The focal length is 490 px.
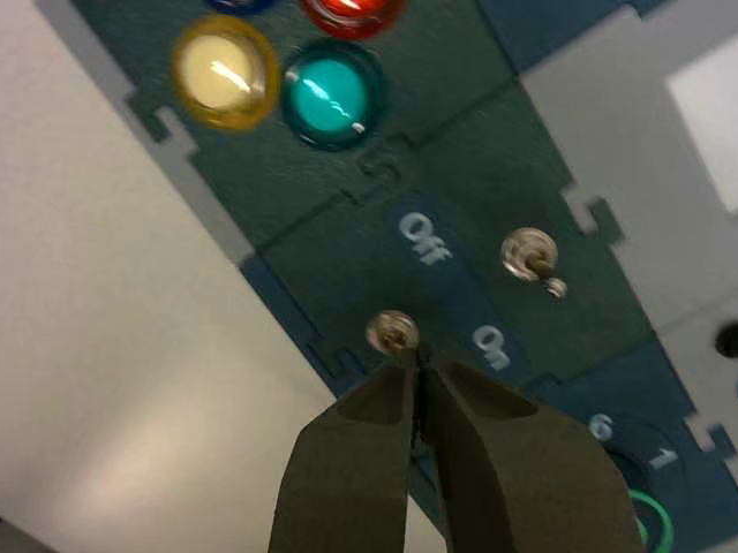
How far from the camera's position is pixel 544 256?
15.8 cm

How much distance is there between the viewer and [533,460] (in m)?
0.07

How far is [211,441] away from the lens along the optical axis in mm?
296

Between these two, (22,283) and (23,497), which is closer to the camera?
(22,283)

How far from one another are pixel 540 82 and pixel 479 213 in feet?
0.14

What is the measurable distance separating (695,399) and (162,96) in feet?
0.68

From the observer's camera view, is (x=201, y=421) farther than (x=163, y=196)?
Yes

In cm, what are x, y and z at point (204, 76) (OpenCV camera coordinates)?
(-4.8, -5.8, 14.4)

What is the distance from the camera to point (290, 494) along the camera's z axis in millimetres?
70

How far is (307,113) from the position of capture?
0.486 ft

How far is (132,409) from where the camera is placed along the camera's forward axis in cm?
29.2

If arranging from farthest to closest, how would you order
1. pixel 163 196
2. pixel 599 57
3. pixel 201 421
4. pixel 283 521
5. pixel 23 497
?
pixel 23 497
pixel 201 421
pixel 163 196
pixel 599 57
pixel 283 521

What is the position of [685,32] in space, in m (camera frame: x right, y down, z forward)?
(0.091, -0.070, 0.137)

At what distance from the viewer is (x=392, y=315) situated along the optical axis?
0.17 meters

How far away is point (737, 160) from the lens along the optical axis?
14.6 centimetres

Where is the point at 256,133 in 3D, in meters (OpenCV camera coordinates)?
(-0.035, -0.045, 0.154)

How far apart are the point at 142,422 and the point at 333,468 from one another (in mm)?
263

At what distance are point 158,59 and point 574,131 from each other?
0.13m

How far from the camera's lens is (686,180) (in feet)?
0.49

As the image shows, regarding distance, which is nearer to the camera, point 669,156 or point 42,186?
point 669,156

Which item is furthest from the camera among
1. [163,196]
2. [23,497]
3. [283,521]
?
[23,497]

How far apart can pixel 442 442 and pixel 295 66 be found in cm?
11.1

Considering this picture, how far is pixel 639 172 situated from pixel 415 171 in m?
0.07
